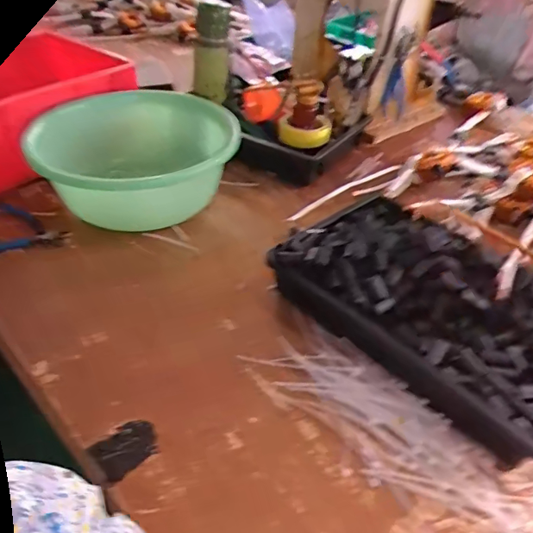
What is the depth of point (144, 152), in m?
0.692
